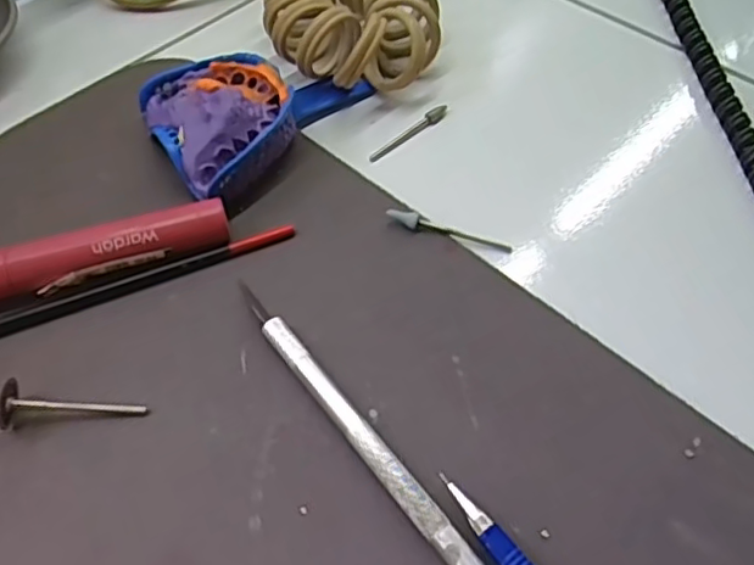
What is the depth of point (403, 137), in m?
0.317
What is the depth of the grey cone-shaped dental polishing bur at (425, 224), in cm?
27.9
